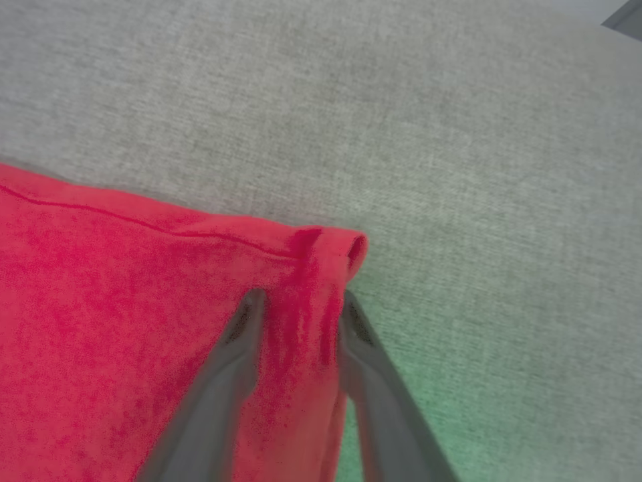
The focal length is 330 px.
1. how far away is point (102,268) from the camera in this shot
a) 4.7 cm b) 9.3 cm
b
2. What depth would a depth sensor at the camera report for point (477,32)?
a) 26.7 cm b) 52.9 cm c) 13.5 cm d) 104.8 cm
c
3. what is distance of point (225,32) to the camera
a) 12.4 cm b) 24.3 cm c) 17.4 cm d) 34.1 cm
a
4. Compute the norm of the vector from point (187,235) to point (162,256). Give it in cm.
1.0 cm
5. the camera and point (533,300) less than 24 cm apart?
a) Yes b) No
a
